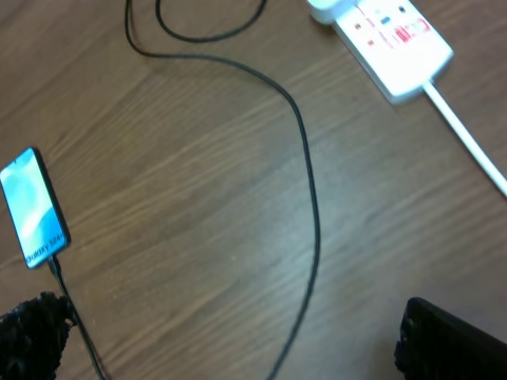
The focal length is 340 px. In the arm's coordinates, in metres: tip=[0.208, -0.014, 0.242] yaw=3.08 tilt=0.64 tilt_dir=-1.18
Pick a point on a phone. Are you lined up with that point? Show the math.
Phone: pixel (39, 223)
Spot straight below the gripper: (318, 259)
Gap right in the image ~ -0.359 m
Gap up in the image ~ 0.037 m
Image right, in the arm's axes = (cos(yaw), sin(yaw)) = (cos(3.08), sin(3.08)) = (-0.998, 0.062)
Image up, in the arm's axes = (-sin(yaw), cos(yaw)) = (-0.062, -0.998)
Move = gap right * image right + gap up * image up = -0.359 * (-0.998, 0.062) + 0.037 * (-0.062, -0.998) = (0.356, -0.059) m
New position = tip + move = (0.208, -0.014) + (0.356, -0.059) = (0.564, -0.073) m
Distance to move = sqrt(0.356**2 + (-0.059)**2) = 0.361 m
Lined up (within 0.02 m)? 0.361 >= 0.02, so no
